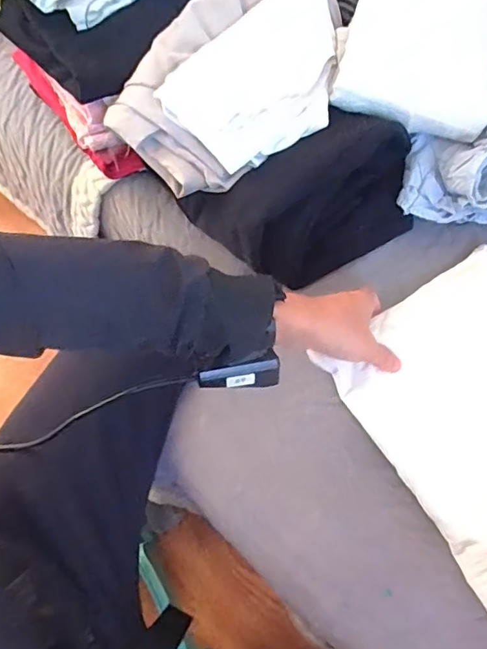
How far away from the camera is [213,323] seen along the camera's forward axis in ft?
1.18

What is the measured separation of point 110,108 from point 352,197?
0.873ft

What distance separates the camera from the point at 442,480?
44.5 cm

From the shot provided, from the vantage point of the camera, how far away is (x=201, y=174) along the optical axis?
20.14 inches

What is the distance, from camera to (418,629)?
0.43m

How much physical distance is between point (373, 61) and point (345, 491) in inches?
17.21

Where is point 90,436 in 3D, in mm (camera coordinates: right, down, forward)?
(-156, 116, 544)

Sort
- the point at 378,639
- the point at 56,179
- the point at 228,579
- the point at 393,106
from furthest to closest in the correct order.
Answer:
the point at 228,579, the point at 56,179, the point at 393,106, the point at 378,639

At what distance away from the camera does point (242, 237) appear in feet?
1.61

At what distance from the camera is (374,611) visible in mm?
448

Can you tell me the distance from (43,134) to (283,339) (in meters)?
0.49

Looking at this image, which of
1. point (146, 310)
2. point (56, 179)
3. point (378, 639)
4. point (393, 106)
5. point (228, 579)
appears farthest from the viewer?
point (228, 579)

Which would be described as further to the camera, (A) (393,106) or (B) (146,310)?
(A) (393,106)

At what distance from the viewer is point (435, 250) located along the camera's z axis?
1.821ft

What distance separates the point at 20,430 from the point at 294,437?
0.861 feet

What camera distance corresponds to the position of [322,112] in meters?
0.51

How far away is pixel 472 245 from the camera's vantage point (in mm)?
553

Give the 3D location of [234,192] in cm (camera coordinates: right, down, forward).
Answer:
(-0.7, -13.5, 51.7)

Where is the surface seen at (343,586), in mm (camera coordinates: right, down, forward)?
(93, 240, 458)

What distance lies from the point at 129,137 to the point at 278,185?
0.15 metres

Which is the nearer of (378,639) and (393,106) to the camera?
(378,639)

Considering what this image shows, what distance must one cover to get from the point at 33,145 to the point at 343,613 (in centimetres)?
68.4
